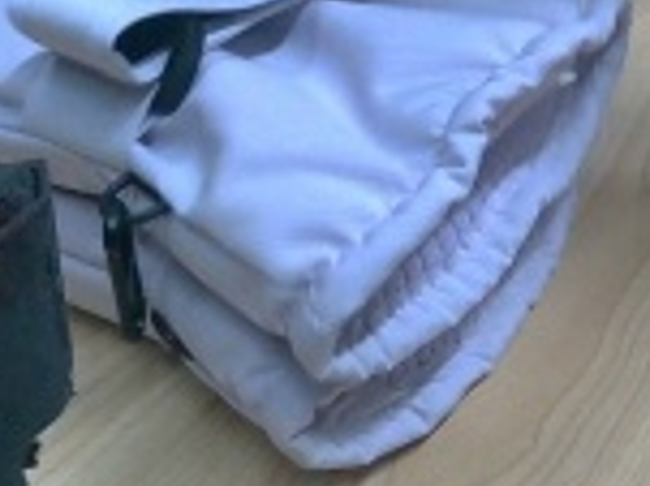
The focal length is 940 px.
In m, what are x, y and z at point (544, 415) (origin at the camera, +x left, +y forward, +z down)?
(-0.042, 0.177, 0.033)

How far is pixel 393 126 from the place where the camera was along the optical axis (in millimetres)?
154

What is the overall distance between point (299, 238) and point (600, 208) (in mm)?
119

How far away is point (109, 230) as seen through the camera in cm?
15.9

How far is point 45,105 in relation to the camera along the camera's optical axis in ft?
0.548

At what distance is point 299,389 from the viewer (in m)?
0.154

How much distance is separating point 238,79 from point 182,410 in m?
0.062

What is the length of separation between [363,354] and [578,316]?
0.071 meters

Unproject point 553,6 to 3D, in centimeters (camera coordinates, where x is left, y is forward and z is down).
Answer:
(-4.5, 17.5, -4.6)

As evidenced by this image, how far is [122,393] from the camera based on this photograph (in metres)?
0.182

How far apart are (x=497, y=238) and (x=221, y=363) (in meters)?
0.053

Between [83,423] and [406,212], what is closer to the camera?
[406,212]

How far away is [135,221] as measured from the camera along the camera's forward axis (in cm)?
15.9

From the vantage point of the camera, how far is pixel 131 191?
0.160m

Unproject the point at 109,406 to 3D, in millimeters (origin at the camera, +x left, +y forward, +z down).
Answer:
(39, 179, 30)

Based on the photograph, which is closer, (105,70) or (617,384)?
(105,70)

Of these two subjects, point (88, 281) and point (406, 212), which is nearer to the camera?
point (406, 212)

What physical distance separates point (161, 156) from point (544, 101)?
0.227 feet

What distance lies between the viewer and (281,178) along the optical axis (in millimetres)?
148

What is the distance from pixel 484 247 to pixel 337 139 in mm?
34

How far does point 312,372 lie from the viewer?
0.147 meters
